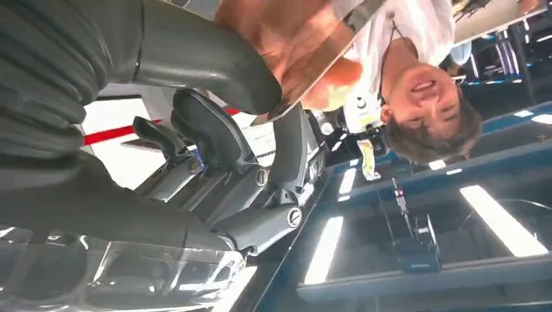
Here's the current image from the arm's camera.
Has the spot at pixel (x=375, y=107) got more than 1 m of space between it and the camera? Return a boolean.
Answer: True
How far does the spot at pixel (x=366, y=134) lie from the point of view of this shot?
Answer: About 2.1 m
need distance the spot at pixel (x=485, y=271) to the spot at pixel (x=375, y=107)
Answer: About 1.4 m
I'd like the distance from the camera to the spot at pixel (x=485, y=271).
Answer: About 1.9 m
